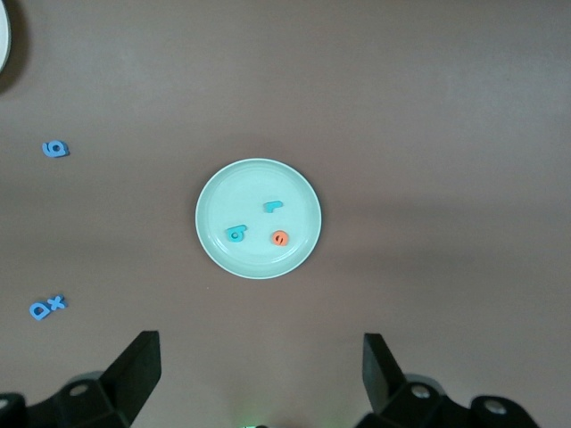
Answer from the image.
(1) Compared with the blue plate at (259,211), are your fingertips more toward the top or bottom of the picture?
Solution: The fingertips are nearer the bottom of the picture than the blue plate at (259,211).
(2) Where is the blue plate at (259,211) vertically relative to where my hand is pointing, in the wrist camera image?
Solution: Nudge it 0.7 inches up.
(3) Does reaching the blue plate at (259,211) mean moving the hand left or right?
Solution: It's left for the blue plate at (259,211).
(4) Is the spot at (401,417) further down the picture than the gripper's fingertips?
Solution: Yes.
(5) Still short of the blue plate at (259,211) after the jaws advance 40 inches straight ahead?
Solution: no
